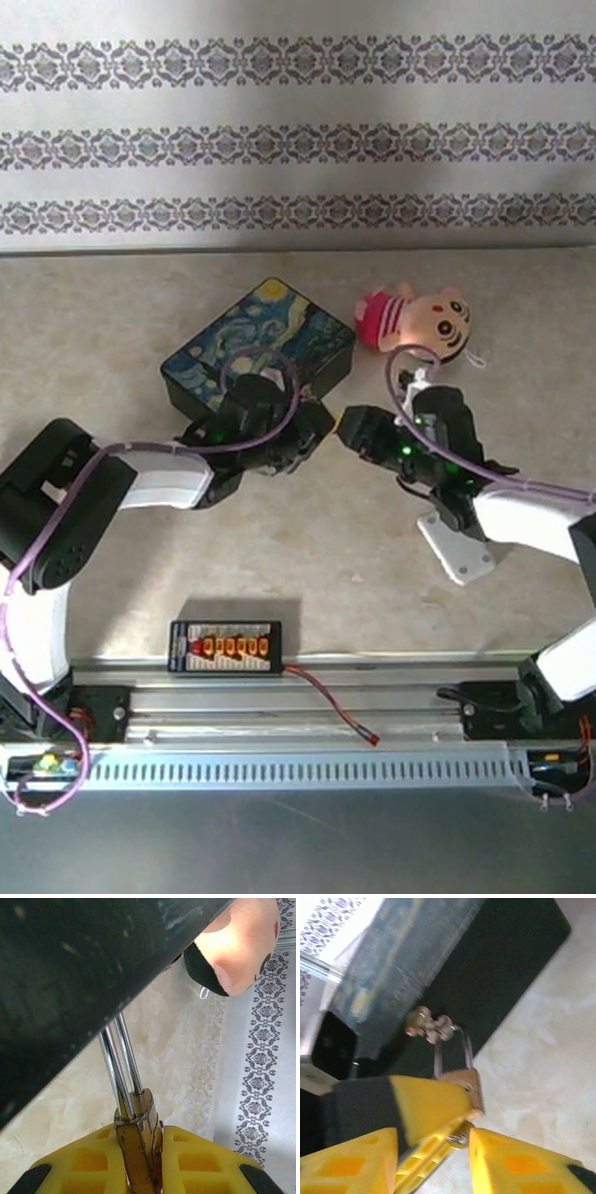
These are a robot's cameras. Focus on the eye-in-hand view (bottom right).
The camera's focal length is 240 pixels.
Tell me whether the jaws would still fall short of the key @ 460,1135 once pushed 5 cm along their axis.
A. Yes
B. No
B. No

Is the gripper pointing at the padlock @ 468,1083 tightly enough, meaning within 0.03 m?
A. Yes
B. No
A. Yes

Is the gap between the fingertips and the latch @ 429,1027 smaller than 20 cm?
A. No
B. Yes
B. Yes

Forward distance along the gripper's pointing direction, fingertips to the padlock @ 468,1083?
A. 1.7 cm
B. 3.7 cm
B. 3.7 cm

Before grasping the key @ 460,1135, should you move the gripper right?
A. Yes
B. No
A. Yes

